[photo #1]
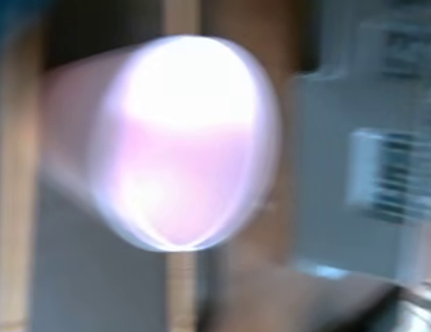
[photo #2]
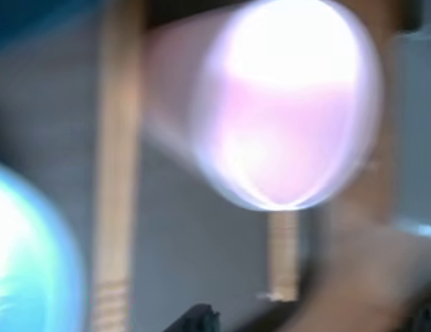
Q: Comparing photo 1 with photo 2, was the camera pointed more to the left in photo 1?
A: no
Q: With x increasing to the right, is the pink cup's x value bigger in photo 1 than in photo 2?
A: no
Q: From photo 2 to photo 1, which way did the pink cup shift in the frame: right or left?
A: left
